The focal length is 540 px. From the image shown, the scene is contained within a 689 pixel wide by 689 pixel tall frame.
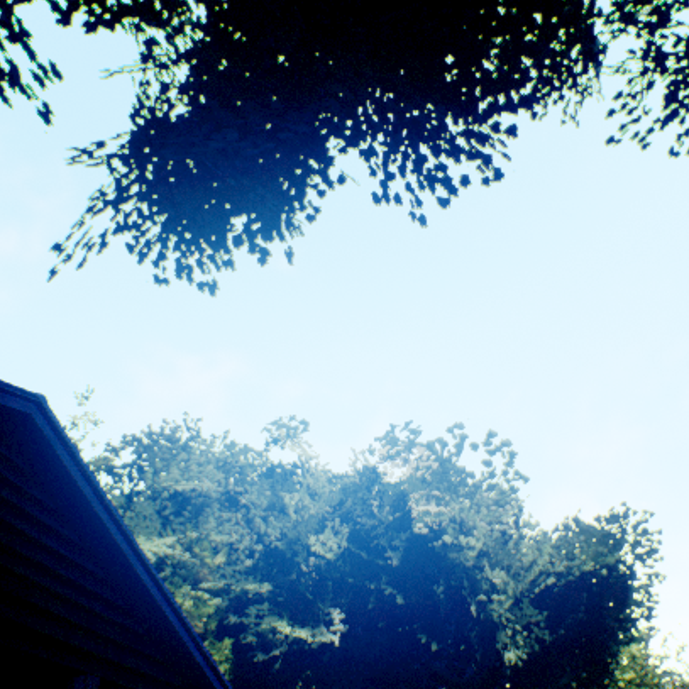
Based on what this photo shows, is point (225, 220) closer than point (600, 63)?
Yes

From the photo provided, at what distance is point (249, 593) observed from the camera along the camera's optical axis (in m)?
28.2

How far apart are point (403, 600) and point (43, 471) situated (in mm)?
22983

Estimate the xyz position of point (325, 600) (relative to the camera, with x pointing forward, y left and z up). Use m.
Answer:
(25.62, 0.81, -12.44)

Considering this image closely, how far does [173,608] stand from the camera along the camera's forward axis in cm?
761

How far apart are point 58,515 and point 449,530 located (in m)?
21.4

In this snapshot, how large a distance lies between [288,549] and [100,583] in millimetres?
22389

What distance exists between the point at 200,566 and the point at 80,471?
2221cm

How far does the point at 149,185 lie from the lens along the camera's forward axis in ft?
29.3

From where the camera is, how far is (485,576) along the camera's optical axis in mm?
23561

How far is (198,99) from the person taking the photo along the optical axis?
40.2 feet

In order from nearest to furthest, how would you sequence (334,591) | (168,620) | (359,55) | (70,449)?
(70,449) < (168,620) < (359,55) < (334,591)

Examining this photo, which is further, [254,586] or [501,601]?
[254,586]

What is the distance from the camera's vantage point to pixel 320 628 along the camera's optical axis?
25146 mm

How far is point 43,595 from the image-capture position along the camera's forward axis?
20.4 ft

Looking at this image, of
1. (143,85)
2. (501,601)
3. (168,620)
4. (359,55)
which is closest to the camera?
(168,620)

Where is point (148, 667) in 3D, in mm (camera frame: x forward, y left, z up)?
(7588, 2728, -4563)

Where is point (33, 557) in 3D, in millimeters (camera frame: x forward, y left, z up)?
(6249, 3448, -2407)

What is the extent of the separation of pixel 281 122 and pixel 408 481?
21.6m

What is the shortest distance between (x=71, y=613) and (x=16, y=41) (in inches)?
434

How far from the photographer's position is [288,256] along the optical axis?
1183cm

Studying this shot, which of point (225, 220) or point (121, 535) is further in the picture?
point (225, 220)

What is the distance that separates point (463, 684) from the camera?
27.7 metres
